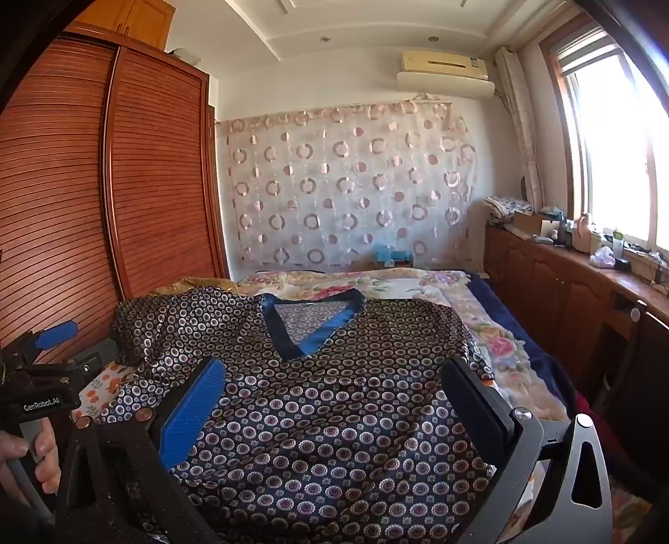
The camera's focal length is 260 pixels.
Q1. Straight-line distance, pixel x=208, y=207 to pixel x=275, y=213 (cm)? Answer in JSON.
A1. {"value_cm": 92.6}

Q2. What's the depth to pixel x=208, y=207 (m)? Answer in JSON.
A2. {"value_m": 1.321}

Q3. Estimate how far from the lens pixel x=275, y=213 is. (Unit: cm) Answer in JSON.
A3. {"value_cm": 220.3}

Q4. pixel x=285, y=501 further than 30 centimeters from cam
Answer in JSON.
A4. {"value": false}

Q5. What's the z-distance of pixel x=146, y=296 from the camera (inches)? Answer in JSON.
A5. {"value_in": 19.1}

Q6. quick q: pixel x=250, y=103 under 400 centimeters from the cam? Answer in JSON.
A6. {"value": true}

